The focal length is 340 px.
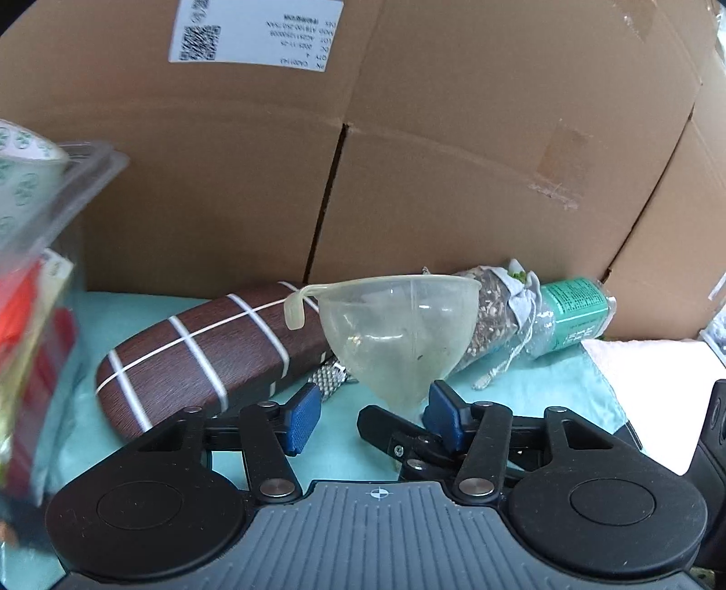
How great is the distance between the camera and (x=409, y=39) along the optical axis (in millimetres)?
135

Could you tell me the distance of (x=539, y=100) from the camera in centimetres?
17.4

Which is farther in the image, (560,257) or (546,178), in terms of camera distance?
(560,257)

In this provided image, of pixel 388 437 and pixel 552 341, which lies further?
pixel 552 341

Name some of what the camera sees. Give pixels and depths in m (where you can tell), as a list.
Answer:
- clear bin (41, 254)
- brown glasses case (204, 359)
- clear plastic funnel (399, 336)
- white cloth (654, 386): 0.315 m

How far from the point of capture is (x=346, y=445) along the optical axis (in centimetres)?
17.5

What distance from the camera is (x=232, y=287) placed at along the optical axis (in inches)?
8.46

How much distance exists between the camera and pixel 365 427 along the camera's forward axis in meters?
0.145

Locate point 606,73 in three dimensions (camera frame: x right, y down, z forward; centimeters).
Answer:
(17.1, -17.4, 16.2)

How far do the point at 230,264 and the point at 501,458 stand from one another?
190mm

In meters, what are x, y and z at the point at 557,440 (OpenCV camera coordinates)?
(0.047, 0.034, 0.075)

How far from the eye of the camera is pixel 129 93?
0.363 feet

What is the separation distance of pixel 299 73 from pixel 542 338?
0.261 meters

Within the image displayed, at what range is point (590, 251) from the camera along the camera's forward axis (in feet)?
0.975

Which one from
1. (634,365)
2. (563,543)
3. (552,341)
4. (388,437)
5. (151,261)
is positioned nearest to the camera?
(563,543)

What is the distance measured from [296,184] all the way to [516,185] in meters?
0.151

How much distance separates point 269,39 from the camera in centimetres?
11.8

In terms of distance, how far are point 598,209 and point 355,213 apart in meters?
0.231
